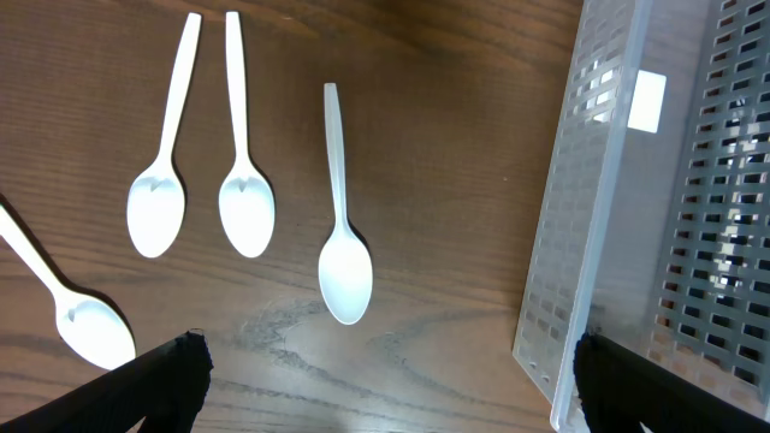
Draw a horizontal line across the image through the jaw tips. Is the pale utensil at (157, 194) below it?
Nope.
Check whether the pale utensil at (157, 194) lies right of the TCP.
Nope.
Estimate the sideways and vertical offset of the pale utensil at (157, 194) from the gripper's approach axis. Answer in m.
0.158 m to the left / 0.030 m down.
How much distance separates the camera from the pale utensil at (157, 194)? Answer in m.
0.265 m.
